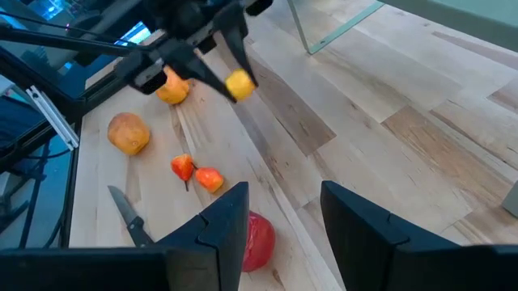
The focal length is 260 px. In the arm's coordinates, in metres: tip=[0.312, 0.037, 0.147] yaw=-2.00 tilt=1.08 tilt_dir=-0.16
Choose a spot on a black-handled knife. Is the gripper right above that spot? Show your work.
Black-handled knife: at (133, 221)
Going straight down, the gripper lands at: (360, 269)
Gap right in the image: about -0.272 m
Gap up in the image: about 0.081 m
Image right, in the arm's axes = (cos(yaw), sin(yaw)) = (cos(-2.00), sin(-2.00)) = (-0.416, -0.909)
Image up, in the arm's axes = (-sin(yaw), cos(yaw)) = (0.909, -0.416)
Move = gap right * image right + gap up * image up = -0.272 * (-0.416, -0.909) + 0.081 * (0.909, -0.416) = (0.187, 0.214) m
New position = tip + move = (0.312, 0.037) + (0.187, 0.214) = (0.499, 0.251) m
Distance to move = sqrt(0.187^2 + 0.214^2) = 0.284 m
Lined up (within 0.02 m)? 0.284 >= 0.02, so no
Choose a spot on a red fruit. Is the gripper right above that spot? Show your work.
Red fruit: at (260, 246)
Going straight down, the gripper lands at: (360, 269)
Gap right in the image: about -0.074 m
Gap up in the image: about 0.018 m
Image right, in the arm's axes = (cos(yaw), sin(yaw)) = (cos(-2.00), sin(-2.00)) = (-0.416, -0.909)
Image up, in the arm's axes = (-sin(yaw), cos(yaw)) = (0.909, -0.416)
Move = gap right * image right + gap up * image up = -0.074 * (-0.416, -0.909) + 0.018 * (0.909, -0.416) = (0.047, 0.060) m
New position = tip + move = (0.312, 0.037) + (0.047, 0.060) = (0.359, 0.097) m
Distance to move = sqrt(0.047^2 + 0.060^2) = 0.076 m
Lined up (within 0.02 m)? 0.076 >= 0.02, so no
